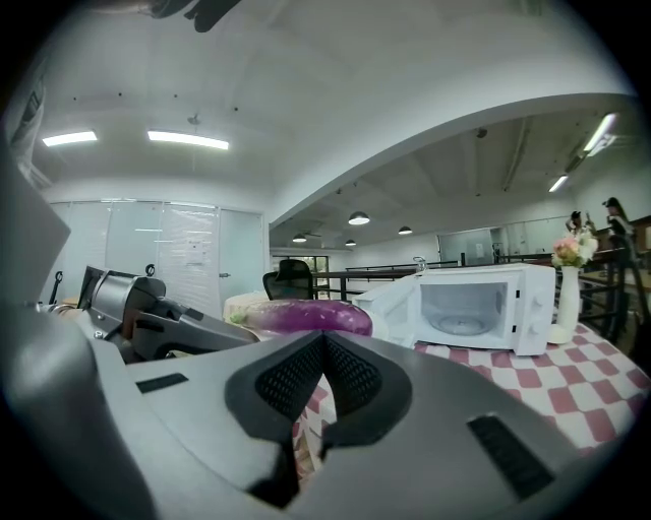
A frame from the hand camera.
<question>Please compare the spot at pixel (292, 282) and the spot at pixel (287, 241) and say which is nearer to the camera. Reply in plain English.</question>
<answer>The spot at pixel (292, 282) is the nearer one.</answer>
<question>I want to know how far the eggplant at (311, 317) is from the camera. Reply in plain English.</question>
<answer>It's about 14 centimeters away.</answer>
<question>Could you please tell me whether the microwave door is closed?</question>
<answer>No, it is open.</answer>
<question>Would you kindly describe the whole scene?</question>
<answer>A gray robotic gripper is in the foreground, with a shiny purple object just beyond it and another mechanical arm to the left. A white microwave and a white vase of flowers stand on a checkered table covering. Behind them is a large indoor room with white walls, frosted glass panels and bright ceiling lights.</answer>
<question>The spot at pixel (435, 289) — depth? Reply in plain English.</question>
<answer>64 centimeters or so.</answer>
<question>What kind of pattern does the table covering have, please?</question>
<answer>The table is covered with a red and white checkered pattern.</answer>
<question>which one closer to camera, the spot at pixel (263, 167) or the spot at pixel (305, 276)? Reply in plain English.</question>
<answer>The spot at pixel (305, 276) is nearer.</answer>
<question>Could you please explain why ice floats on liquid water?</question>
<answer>Ice floats because water expands as it freezes, making ice less dense than liquid water.</answer>
